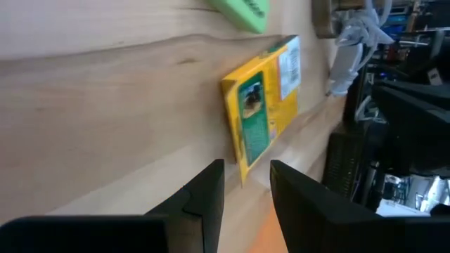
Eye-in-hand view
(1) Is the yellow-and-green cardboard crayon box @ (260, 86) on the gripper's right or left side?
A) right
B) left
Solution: A
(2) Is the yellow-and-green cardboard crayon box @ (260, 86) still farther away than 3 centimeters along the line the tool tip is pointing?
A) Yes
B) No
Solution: A
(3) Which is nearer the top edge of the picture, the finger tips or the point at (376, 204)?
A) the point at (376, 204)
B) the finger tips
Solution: B
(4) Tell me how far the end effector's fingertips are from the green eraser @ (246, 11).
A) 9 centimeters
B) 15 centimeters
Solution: A
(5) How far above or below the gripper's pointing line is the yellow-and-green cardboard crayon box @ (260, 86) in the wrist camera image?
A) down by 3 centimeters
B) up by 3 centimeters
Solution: B
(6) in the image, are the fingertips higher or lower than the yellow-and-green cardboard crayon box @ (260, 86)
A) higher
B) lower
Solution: B
